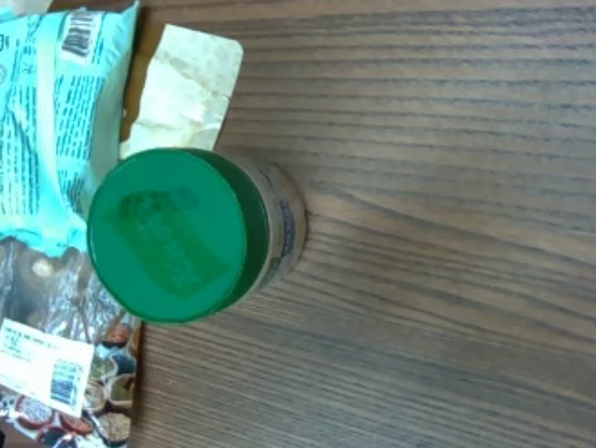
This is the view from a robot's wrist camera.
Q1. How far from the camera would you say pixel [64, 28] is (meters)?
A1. approx. 0.284 m

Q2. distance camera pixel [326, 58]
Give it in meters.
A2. approx. 0.282 m

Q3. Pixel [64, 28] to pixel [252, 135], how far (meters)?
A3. approx. 0.102 m

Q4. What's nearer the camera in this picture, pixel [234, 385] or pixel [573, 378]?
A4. pixel [573, 378]

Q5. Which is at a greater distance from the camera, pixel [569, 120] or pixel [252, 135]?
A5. pixel [252, 135]

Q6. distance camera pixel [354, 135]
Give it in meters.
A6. approx. 0.280 m

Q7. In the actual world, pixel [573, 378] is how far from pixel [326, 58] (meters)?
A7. approx. 0.186 m

